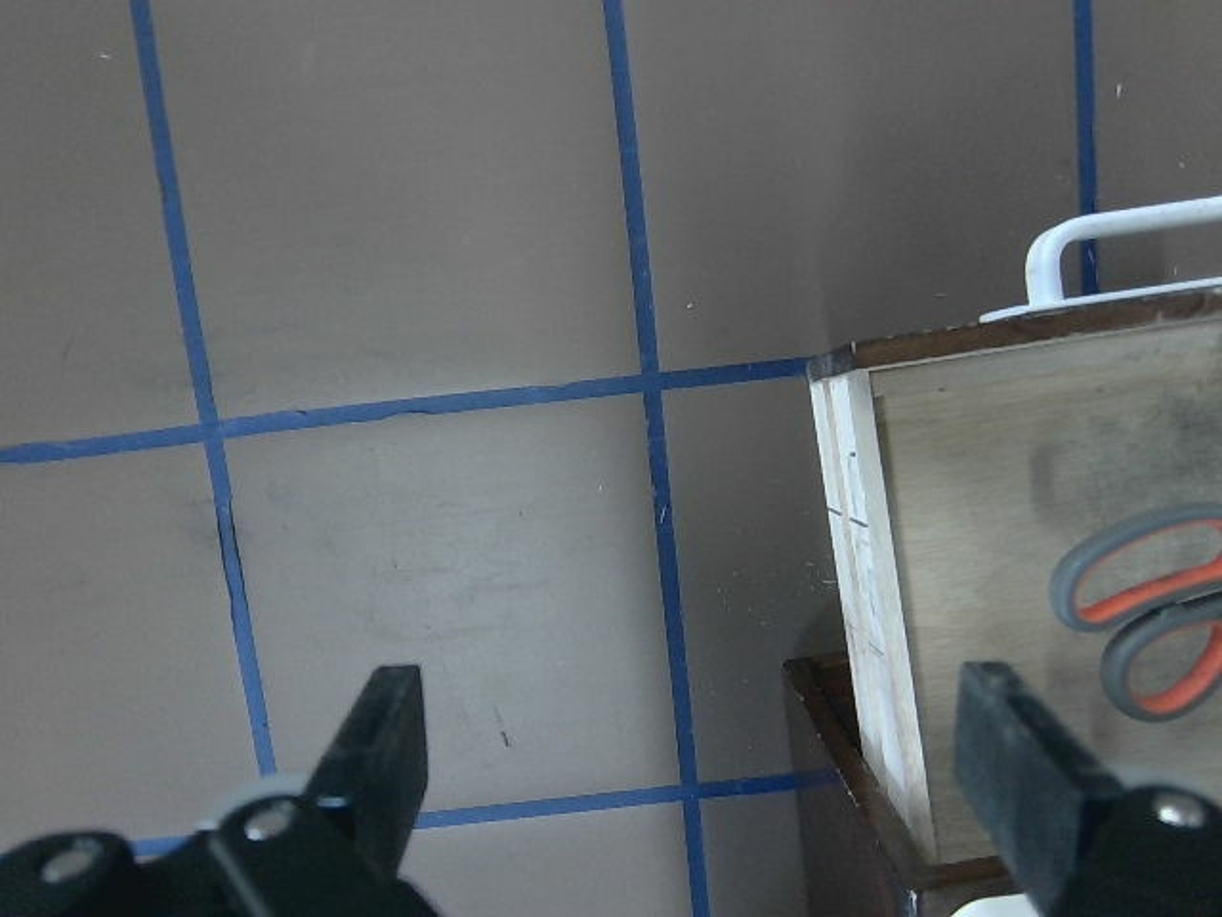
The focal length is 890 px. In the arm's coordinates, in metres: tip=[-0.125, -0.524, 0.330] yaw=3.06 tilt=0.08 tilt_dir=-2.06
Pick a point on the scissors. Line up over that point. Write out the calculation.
Scissors: pixel (1180, 600)
Spot straight below the gripper: (641, 449)
Gap right in the picture ~ 0.224 m
Gap up in the picture ~ -0.054 m
Picture right, in the arm's axes = (cos(yaw), sin(yaw)) = (cos(3.06), sin(3.06)) = (-0.997, 0.082)
Picture up, in the arm's axes = (-sin(yaw), cos(yaw)) = (-0.082, -0.997)
Move = gap right * picture right + gap up * picture up = 0.224 * (-0.997, 0.082) + (-0.054) * (-0.082, -0.997) = (-0.219, 0.072) m
Target = tip + move = (-0.125, -0.524) + (-0.219, 0.072) = (-0.344, -0.452) m
Distance to move = sqrt((-0.219)**2 + 0.072**2) = 0.231 m
Already lined up (within 0.02 m)? 0.231 >= 0.02, so no
